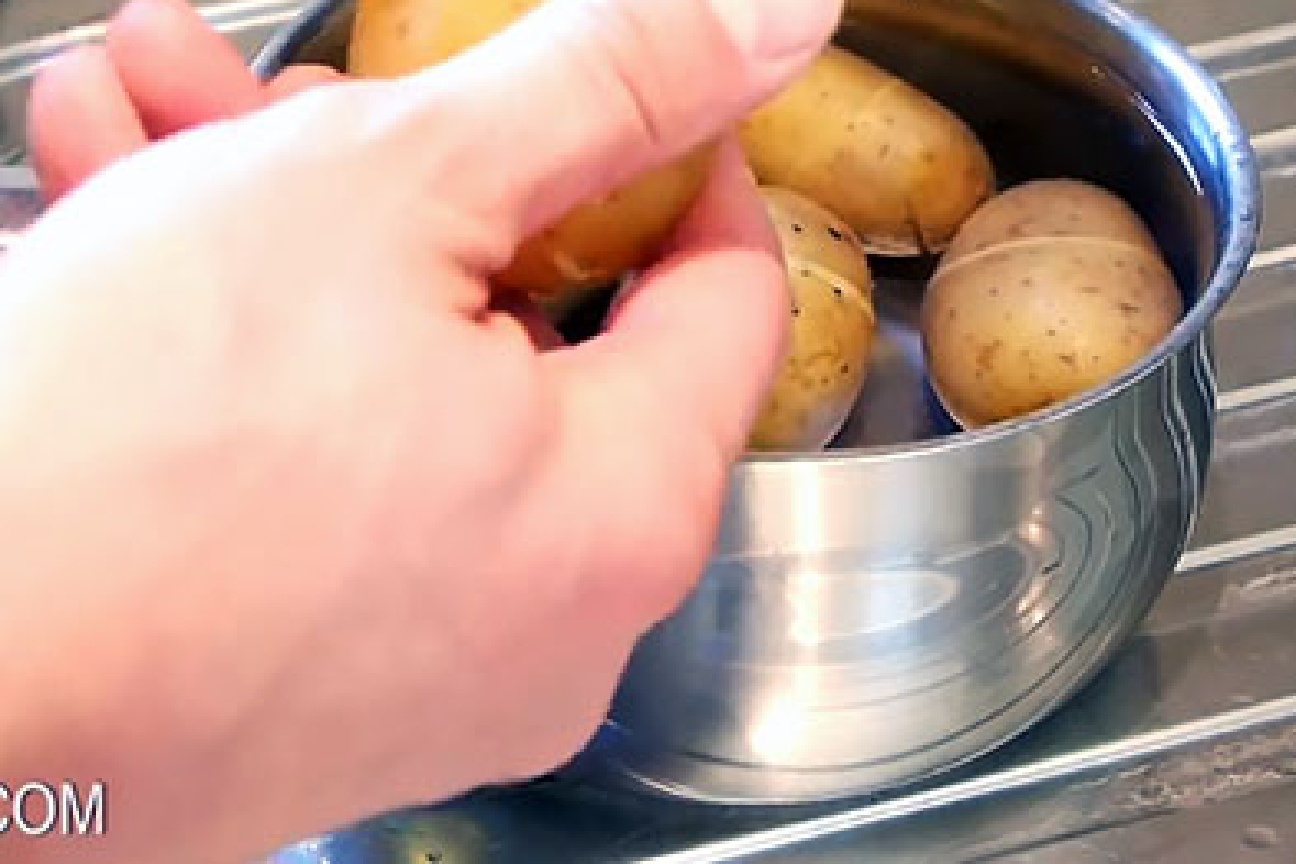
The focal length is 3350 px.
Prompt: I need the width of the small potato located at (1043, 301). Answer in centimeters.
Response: 5.1 cm

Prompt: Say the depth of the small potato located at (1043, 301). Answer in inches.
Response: 25.2 in

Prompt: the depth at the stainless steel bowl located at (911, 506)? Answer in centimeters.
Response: 56.3 cm

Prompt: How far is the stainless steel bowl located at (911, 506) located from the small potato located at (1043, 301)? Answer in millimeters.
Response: 89 mm

